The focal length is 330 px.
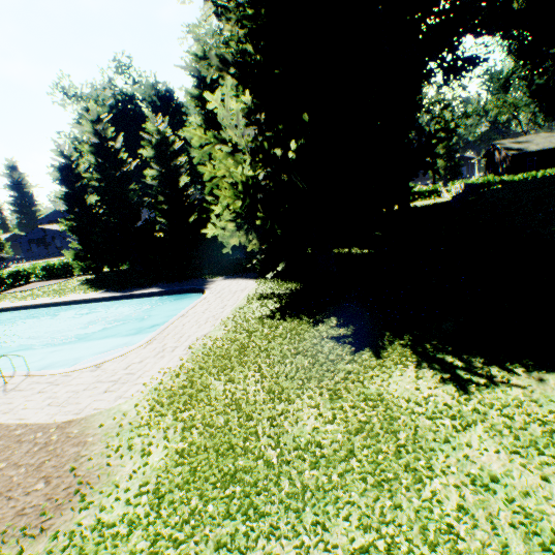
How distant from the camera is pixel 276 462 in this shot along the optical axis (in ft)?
19.1

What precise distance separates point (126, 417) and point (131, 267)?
24741mm

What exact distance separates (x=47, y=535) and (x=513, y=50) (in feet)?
170

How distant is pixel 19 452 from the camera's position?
730 centimetres

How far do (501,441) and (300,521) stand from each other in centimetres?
358

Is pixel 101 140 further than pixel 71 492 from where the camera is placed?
Yes

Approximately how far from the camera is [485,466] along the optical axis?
5.08m

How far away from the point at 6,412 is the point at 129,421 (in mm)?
4326

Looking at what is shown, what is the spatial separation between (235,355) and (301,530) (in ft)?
20.1

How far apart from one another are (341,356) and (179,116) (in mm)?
47671

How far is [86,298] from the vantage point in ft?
74.0

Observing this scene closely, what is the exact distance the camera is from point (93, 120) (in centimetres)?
2751

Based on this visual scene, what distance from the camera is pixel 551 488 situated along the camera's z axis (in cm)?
458

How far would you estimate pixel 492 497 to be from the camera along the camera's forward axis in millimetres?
4581

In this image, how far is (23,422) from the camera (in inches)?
334

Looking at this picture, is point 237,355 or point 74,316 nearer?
point 237,355

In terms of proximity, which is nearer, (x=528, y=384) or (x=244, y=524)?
(x=244, y=524)

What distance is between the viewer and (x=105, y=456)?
264 inches

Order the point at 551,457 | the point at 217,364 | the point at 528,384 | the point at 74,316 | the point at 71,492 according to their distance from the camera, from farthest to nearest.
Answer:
the point at 74,316
the point at 217,364
the point at 528,384
the point at 71,492
the point at 551,457

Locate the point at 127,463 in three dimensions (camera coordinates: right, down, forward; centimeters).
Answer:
(-298, 372, 639)

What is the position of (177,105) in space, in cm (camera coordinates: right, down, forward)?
(-1371, -2326, 4598)

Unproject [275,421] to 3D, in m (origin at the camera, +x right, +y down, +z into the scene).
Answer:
(-0.05, 3.08, 6.92)

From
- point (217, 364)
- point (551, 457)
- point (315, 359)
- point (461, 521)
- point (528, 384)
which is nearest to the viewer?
point (461, 521)
